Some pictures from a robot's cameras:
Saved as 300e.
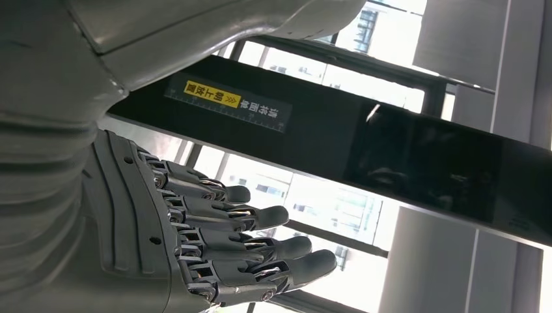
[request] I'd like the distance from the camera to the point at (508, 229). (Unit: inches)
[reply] Roughly 11.5 inches from the viewpoint.
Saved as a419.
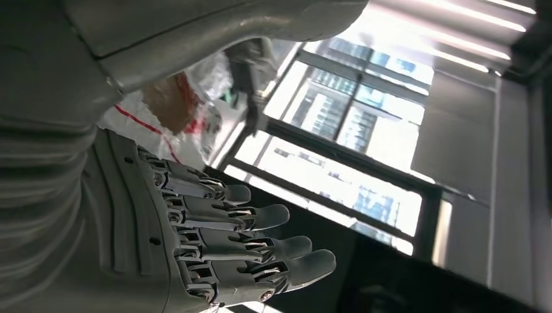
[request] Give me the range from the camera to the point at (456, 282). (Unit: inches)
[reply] That's 10.9 inches.
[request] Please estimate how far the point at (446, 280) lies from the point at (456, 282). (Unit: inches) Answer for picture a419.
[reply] Around 0.4 inches, point to point.
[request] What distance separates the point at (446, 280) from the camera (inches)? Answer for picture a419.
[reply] 11.0 inches, roughly.
